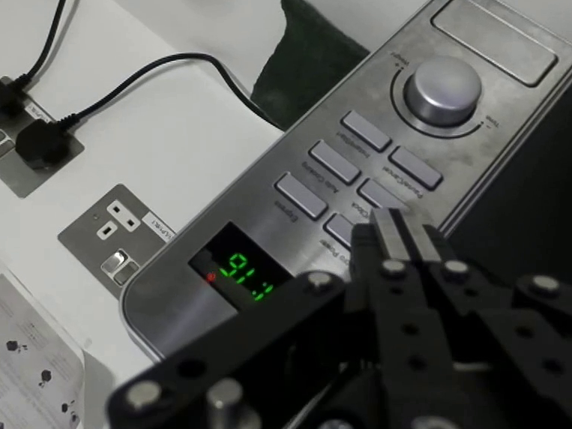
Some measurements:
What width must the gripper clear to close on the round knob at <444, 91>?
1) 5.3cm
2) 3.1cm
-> 2)
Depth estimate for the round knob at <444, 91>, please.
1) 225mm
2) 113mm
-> 1)
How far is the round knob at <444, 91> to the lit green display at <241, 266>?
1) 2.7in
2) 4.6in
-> 2)
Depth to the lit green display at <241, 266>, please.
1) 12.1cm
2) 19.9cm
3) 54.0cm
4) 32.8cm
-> 2)
